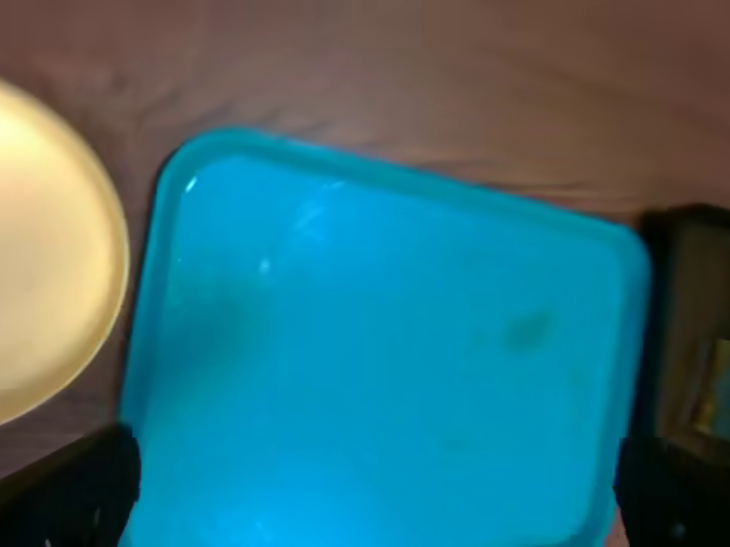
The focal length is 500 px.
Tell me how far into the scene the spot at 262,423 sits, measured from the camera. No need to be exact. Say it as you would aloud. Thirteen inches
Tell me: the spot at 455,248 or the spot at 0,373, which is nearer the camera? The spot at 0,373
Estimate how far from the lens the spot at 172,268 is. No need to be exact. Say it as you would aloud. Twelve inches
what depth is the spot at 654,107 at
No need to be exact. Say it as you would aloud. Eighteen inches
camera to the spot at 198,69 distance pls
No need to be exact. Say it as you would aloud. Twelve inches
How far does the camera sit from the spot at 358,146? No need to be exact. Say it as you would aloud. Fourteen inches
